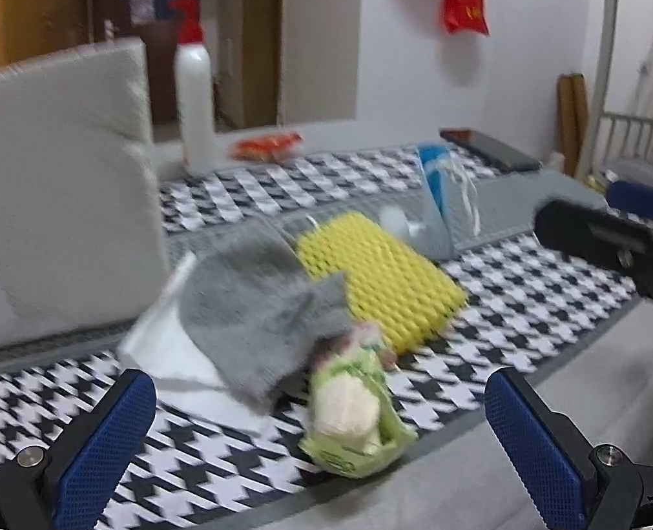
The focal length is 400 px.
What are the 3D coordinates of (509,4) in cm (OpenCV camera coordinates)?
(87.8, -122.6, 143.7)

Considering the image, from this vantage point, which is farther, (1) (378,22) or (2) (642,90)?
(2) (642,90)

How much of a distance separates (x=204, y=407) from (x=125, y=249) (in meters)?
0.096

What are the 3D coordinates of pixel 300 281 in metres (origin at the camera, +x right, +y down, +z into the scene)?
(-0.015, 0.010, 0.231)

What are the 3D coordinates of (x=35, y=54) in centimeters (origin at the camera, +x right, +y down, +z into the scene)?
(-125.0, -89.8, 118.5)

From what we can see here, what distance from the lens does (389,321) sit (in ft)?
0.693

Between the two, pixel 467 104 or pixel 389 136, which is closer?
pixel 389 136

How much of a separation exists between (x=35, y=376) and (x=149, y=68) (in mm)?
3823

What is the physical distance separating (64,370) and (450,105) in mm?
1769

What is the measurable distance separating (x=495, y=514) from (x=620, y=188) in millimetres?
180

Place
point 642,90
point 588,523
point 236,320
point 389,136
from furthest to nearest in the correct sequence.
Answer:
1. point 642,90
2. point 389,136
3. point 236,320
4. point 588,523

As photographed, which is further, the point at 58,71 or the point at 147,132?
the point at 147,132

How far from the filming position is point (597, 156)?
1.341m

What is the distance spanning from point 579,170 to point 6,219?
1.631 meters

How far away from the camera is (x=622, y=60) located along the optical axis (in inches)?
60.97

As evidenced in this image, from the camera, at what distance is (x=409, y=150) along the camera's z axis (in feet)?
1.719

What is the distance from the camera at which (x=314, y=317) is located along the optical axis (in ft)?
0.571

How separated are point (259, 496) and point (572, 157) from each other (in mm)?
2511

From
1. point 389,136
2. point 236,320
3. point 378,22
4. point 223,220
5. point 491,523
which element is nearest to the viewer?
point 491,523

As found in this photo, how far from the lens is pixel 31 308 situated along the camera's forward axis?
189 mm

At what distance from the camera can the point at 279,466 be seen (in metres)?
0.158

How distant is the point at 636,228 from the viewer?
95 mm

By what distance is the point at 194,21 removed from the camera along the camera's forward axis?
1.128 ft
